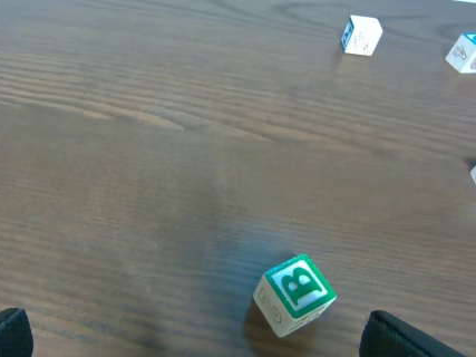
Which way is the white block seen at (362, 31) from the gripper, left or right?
right
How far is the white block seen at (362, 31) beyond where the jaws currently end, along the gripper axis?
roughly 0.348m
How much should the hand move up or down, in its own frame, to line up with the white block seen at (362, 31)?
0.065m up
